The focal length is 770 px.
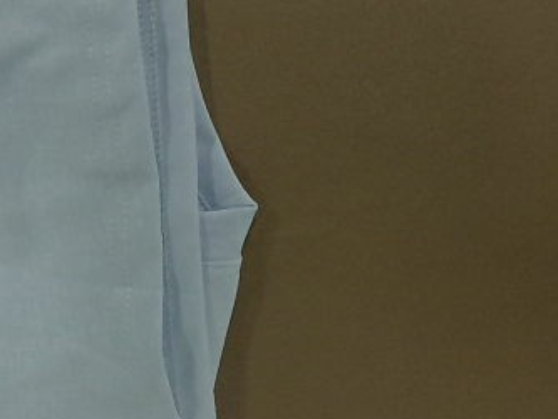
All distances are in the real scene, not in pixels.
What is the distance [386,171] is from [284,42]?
0.06 m

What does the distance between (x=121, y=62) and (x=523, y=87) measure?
13.9 cm

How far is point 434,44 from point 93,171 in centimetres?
12.7

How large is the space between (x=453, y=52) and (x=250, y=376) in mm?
132

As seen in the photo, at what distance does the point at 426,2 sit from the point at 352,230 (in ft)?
0.27

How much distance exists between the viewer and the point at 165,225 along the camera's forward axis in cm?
26.9

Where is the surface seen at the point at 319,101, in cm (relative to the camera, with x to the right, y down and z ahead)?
(1.4, -3.8, 27.0)

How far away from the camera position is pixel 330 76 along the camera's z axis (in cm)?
26.9

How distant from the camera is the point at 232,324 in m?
0.28

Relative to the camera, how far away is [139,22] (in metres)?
0.27

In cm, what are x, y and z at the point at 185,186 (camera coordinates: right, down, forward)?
(-3.3, -0.8, 26.9)

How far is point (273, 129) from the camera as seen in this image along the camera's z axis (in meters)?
0.27

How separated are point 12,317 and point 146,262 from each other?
0.05m

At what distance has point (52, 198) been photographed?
269 millimetres

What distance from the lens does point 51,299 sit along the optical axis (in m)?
0.27

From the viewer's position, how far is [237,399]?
27.8 cm

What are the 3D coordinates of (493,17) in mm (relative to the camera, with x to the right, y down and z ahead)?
(74, -66, 268)

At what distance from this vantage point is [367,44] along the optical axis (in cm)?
26.8
